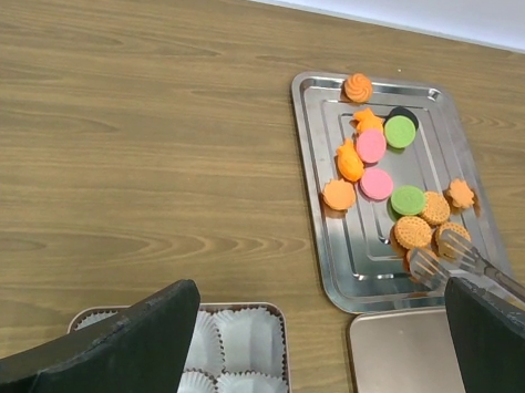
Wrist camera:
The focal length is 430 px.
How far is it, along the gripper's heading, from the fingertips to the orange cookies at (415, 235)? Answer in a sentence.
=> It's 256 mm.
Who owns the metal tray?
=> Can't tell from the photo.
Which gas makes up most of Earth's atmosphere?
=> Nitrogen.
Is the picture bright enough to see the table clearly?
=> Yes, it's well lit.
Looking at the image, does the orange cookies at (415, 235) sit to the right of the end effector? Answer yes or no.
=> Yes
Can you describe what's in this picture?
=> A wooden table holds a metal tray of colorful cookie-like pieces and clear tongs, with a container of white paper liners and part of another tray nearby, and dark gripper fingers in the foreground.
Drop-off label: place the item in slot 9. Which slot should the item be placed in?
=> The item should go in slot 9.
